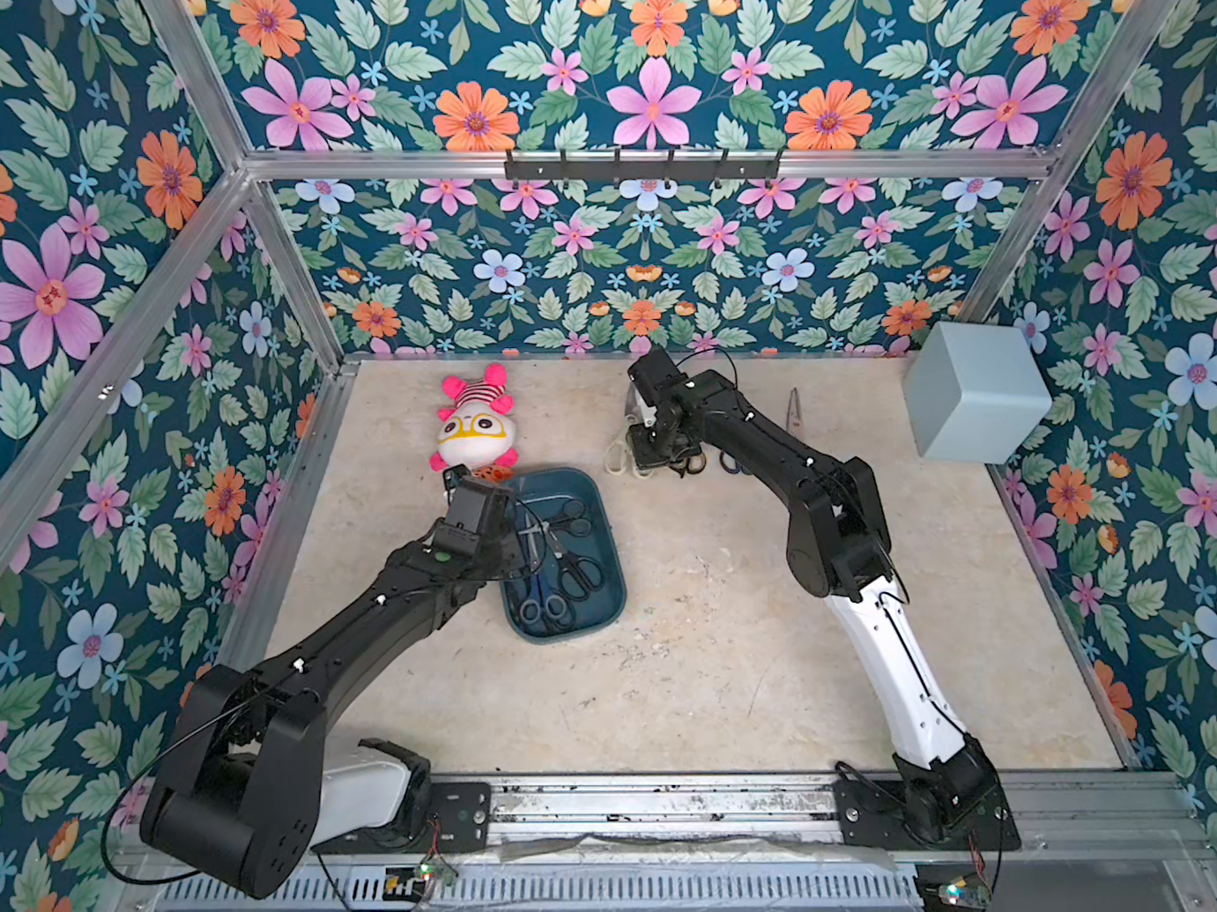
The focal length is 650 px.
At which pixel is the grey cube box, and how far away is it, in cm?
(974, 392), 96.7 cm
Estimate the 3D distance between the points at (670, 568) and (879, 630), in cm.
35.5
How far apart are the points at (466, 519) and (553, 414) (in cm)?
47.9
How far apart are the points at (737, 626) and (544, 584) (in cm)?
27.8
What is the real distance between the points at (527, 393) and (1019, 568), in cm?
83.4
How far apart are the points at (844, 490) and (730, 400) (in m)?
0.169
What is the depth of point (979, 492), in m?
1.045
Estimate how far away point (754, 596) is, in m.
0.930
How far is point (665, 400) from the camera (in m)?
0.815
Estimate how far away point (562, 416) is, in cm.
114.6
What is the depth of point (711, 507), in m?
1.029
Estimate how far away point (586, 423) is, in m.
1.127
